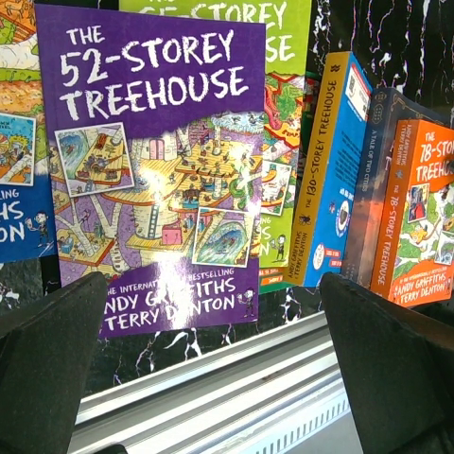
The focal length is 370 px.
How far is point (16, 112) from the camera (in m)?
0.198
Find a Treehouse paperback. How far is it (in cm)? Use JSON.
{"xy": [155, 98], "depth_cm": 21.8}
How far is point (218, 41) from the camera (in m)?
0.220
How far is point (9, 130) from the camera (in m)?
0.198
